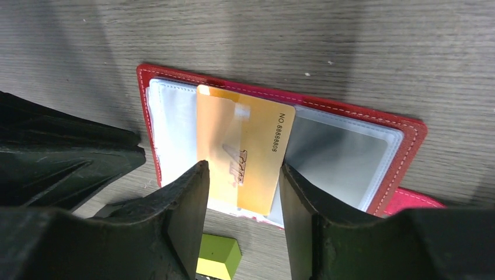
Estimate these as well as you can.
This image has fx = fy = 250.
- Where is the tan-orange credit card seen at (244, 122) located with respect to the camera? Answer as x, y, z in cm, with axes x right, y down, z forward.
= (-0.2, -1.1, 14.5)
